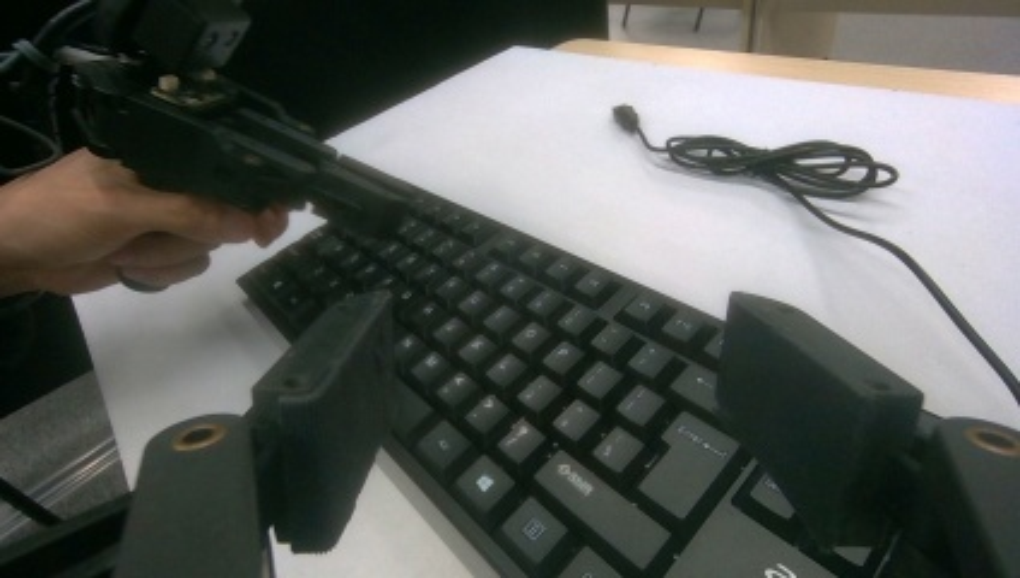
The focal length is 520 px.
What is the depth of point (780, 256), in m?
0.261
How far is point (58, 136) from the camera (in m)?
0.256
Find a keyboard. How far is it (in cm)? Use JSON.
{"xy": [561, 441], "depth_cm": 18.5}
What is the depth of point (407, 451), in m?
0.199
